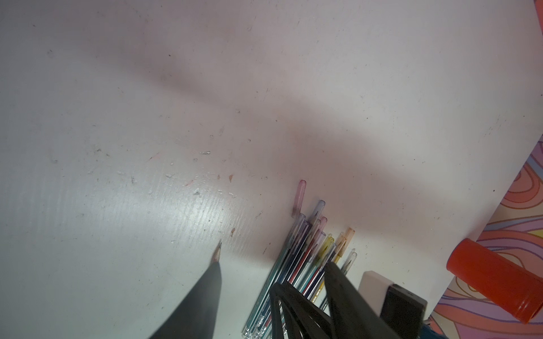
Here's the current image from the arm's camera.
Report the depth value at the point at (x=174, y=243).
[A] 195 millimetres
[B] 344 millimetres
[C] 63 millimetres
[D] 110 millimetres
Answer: A
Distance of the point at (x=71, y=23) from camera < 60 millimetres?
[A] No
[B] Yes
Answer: A
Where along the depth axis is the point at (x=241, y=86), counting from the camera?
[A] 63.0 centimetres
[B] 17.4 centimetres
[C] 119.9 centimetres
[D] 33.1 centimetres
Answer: B
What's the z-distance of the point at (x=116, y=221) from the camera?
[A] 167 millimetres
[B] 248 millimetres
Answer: A
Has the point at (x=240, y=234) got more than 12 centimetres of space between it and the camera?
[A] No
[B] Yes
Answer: B
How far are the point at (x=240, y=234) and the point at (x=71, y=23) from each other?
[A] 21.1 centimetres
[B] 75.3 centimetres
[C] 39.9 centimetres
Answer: A
